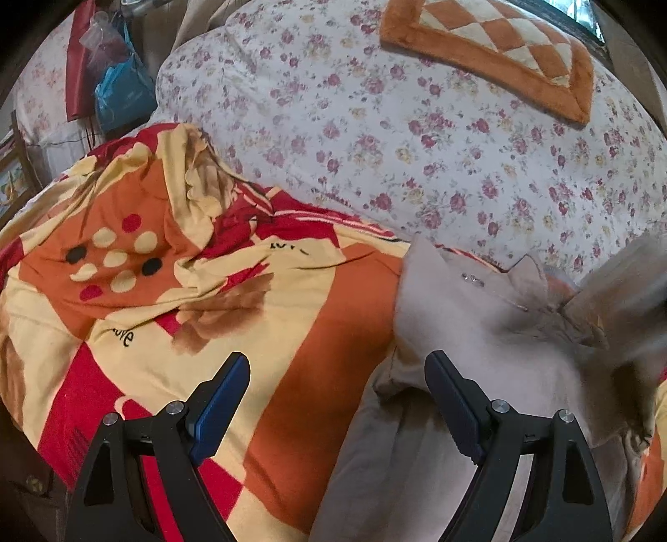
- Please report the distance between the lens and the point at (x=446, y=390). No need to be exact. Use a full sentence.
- From the viewpoint of this photo, the point at (x=446, y=390) is 9 cm away.
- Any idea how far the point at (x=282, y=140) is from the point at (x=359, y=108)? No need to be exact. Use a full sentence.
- The actual distance between the point at (x=282, y=140) and the point at (x=359, y=108) is close to 14 cm.
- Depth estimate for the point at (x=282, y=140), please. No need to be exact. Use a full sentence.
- The distance from the camera to the point at (x=282, y=140) is 37 cm.
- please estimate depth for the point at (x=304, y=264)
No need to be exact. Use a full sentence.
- From the lens, the point at (x=304, y=264) is about 29 cm away.
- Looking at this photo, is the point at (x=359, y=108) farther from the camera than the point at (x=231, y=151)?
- Nope
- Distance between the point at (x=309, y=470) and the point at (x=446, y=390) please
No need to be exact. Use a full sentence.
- The real-world distance between the point at (x=309, y=470) and the point at (x=446, y=390) is approximately 12 cm.
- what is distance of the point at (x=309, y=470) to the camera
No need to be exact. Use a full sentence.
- In this image, the depth of the point at (x=309, y=470) is roughly 14 cm.
